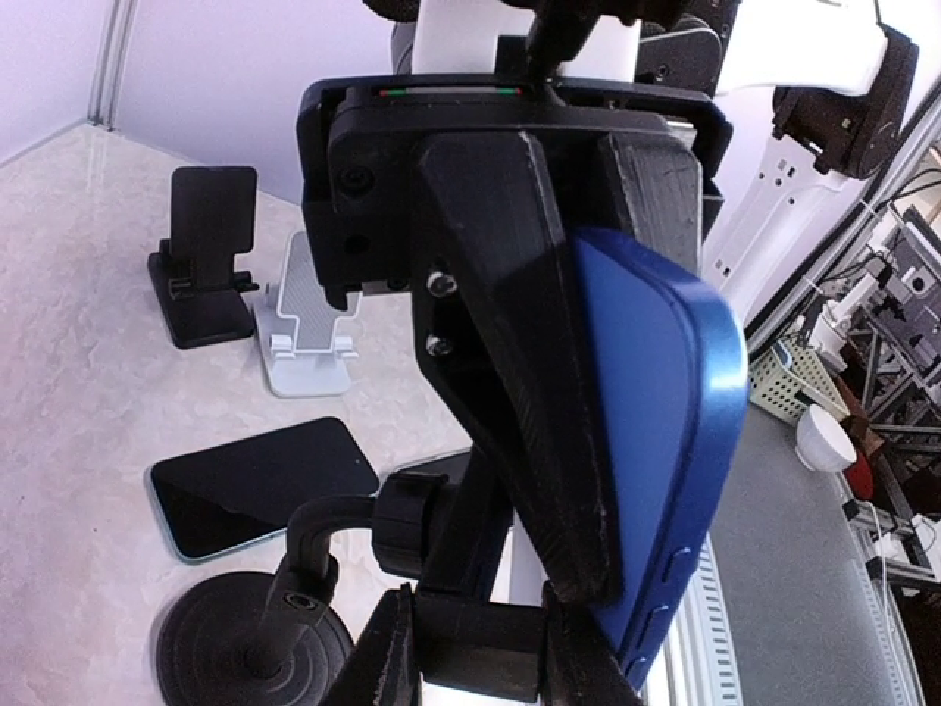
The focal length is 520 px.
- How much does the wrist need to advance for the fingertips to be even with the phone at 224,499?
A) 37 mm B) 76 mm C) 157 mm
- C)
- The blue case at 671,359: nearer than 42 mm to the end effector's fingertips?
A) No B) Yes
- A)
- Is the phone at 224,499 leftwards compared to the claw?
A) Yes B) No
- A)
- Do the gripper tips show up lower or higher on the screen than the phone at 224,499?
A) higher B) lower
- B)
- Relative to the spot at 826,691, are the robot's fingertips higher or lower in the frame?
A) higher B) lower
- A)
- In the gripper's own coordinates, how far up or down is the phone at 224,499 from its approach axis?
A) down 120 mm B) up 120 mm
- A)
